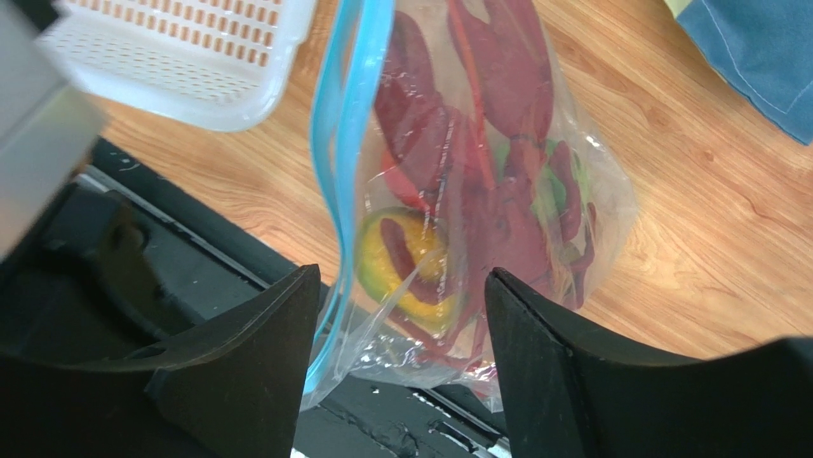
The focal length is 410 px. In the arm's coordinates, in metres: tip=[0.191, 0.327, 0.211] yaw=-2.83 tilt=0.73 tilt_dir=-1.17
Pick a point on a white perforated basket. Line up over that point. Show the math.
White perforated basket: at (187, 59)
Spot straight below the gripper: (422, 212)
Offset right in the picture ~ -0.185 m
Offset up in the picture ~ 0.124 m
Picture right, in the arm's axes = (cos(yaw), sin(yaw)) = (cos(-2.83), sin(-2.83)) = (-0.952, -0.307)
Picture up, in the arm's axes = (-sin(yaw), cos(yaw)) = (0.307, -0.952)
Move = offset right * picture right + offset up * picture up = -0.185 * (-0.952, -0.307) + 0.124 * (0.307, -0.952) = (0.214, -0.061) m
Target = tip + move = (0.191, 0.327) + (0.214, -0.061) = (0.405, 0.266) m
Length of the move = sqrt(0.214**2 + (-0.061)**2) = 0.223 m
Already lined up (within 0.02 m)? 0.223 >= 0.02, so no
